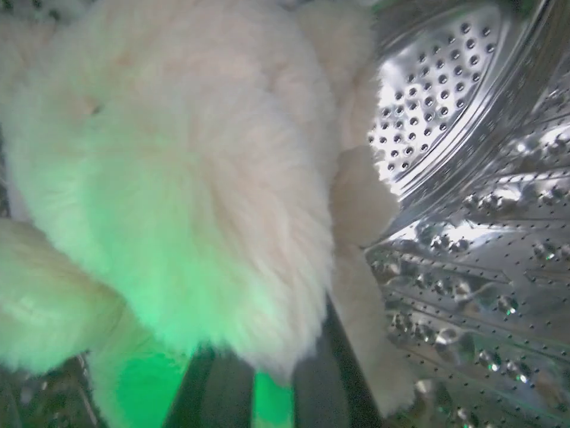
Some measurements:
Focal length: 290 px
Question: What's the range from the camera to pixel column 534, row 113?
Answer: Approximately 0.266 m

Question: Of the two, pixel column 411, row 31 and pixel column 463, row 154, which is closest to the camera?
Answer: Pixel column 411, row 31

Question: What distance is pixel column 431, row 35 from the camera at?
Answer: Approximately 0.244 m

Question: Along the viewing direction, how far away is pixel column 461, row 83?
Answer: Approximately 0.264 m

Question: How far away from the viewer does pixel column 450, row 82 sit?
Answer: Approximately 0.262 m

